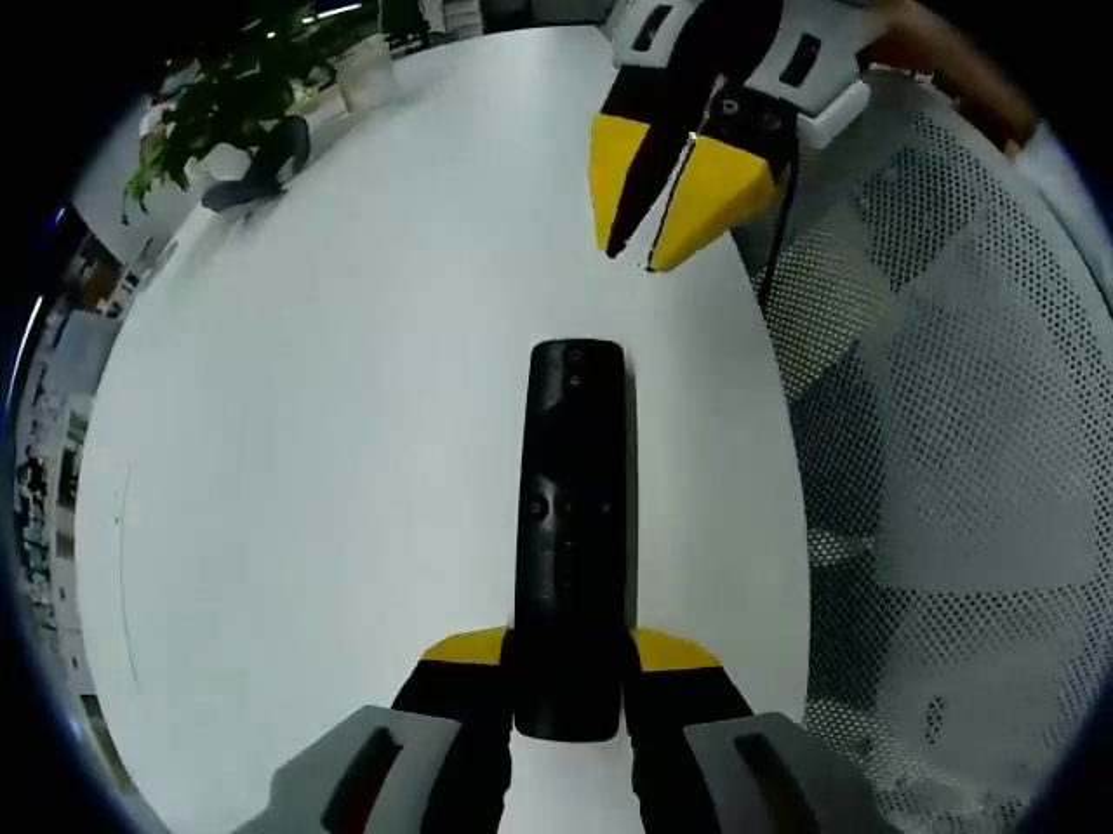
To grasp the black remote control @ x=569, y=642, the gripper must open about 0.037 metres.
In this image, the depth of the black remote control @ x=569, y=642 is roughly 0.109 metres.
